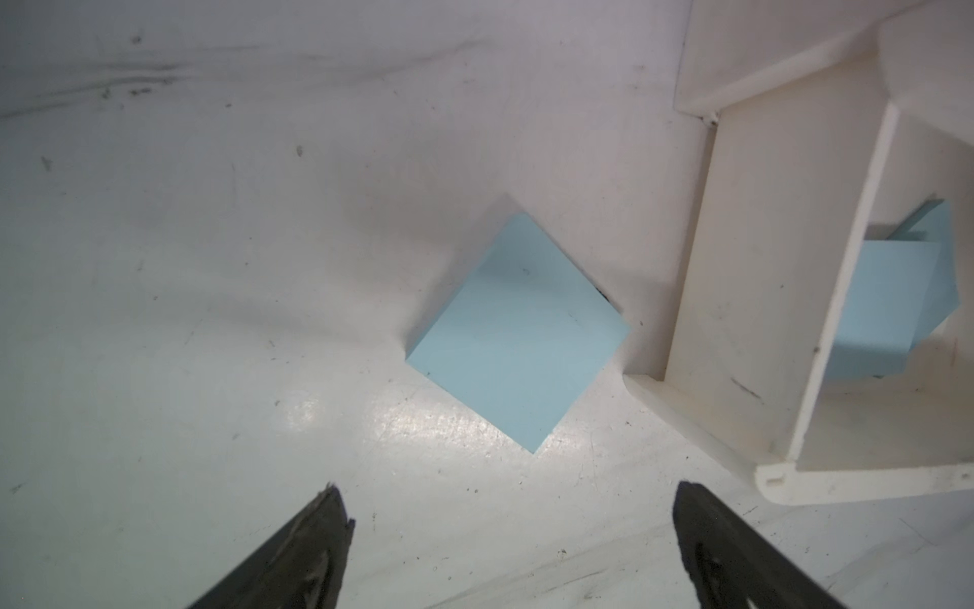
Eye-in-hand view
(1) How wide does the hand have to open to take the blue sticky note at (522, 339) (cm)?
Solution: 7.5 cm, roughly.
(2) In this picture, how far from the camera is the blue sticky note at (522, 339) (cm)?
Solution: Estimated at 15.3 cm.
